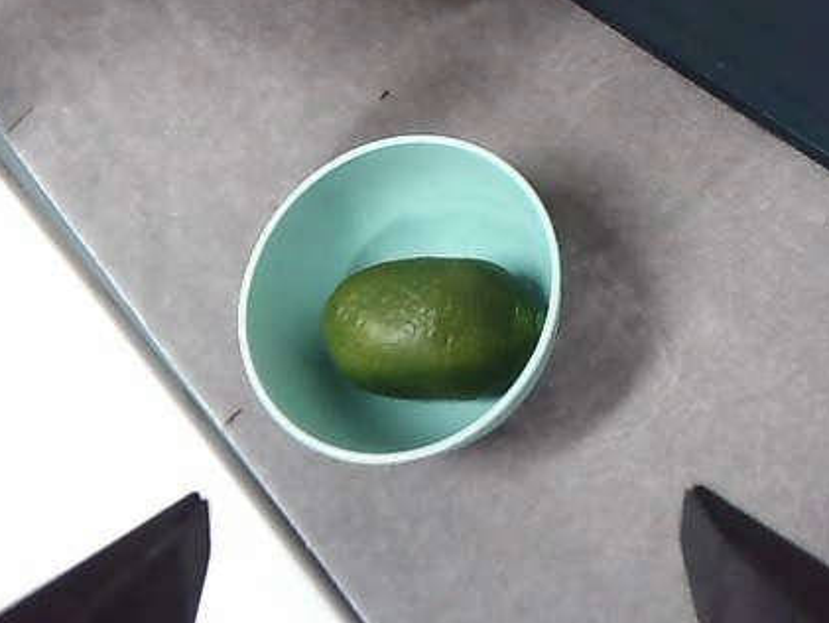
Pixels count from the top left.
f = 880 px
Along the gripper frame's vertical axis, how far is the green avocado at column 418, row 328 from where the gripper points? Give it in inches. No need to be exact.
The gripper should go 2 in down.
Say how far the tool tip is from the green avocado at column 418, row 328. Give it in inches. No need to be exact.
Looks like 7 in.
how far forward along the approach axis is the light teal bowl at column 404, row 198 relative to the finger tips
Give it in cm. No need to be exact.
24 cm.
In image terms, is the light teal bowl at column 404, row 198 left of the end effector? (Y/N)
Y
